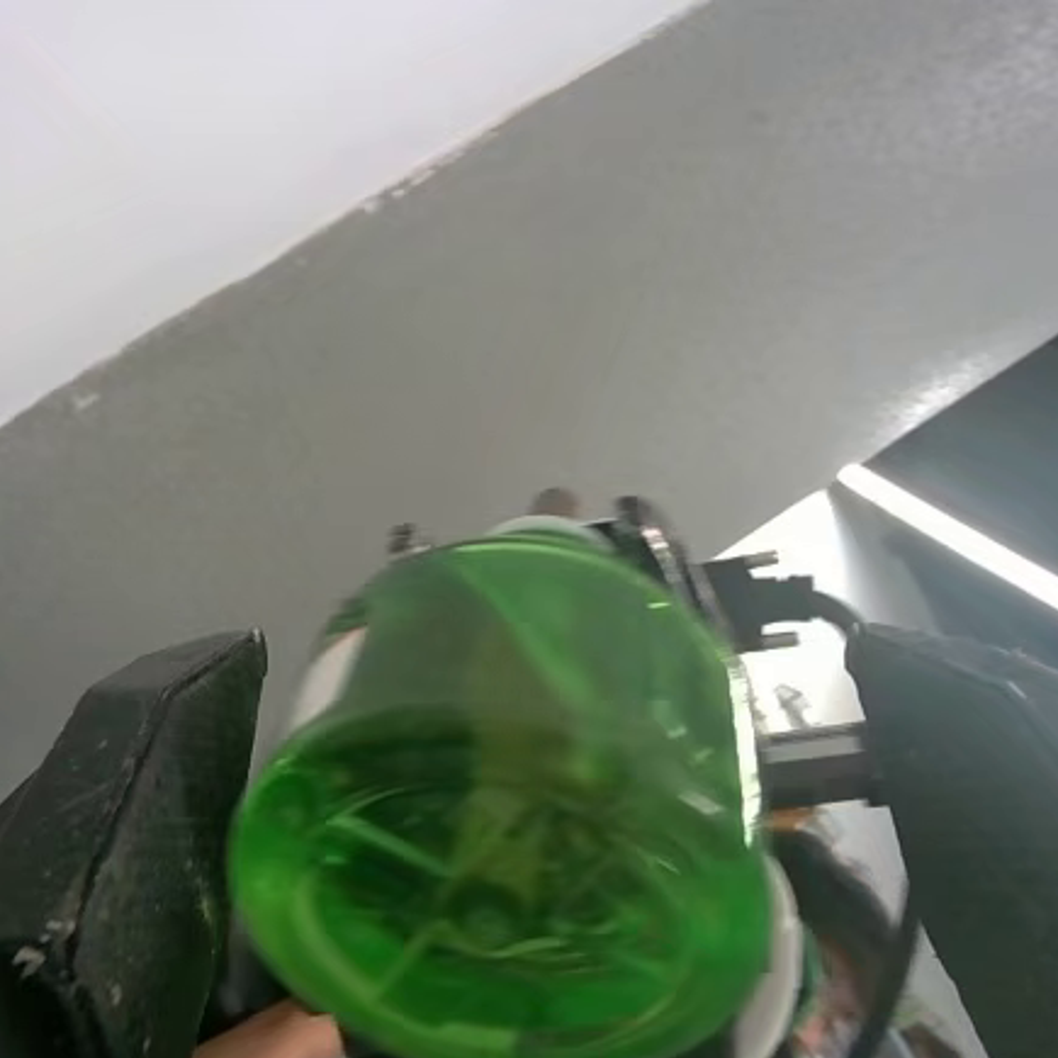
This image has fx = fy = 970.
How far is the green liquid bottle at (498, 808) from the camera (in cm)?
7.5
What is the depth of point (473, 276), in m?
0.691
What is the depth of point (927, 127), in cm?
71.2
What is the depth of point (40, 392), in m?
0.664
